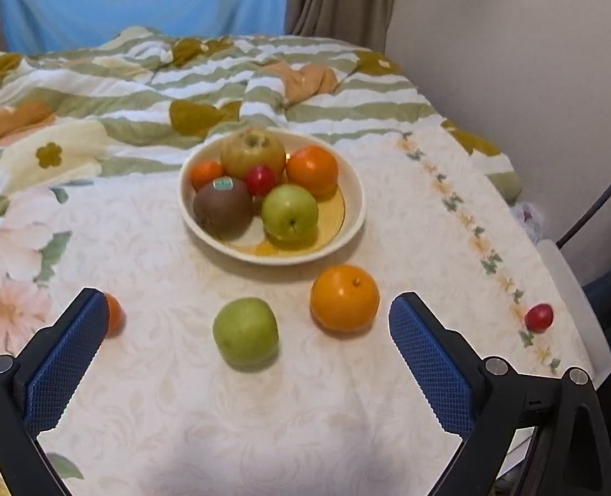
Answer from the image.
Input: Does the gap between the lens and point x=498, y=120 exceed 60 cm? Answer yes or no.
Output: Yes.
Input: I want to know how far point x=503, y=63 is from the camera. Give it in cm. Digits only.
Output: 78.1
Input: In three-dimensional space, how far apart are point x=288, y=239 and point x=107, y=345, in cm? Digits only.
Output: 19.2
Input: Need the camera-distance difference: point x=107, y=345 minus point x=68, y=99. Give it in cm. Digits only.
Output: -43.3
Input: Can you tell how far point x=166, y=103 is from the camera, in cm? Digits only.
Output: 70.6
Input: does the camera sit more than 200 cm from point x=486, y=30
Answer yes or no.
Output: No.
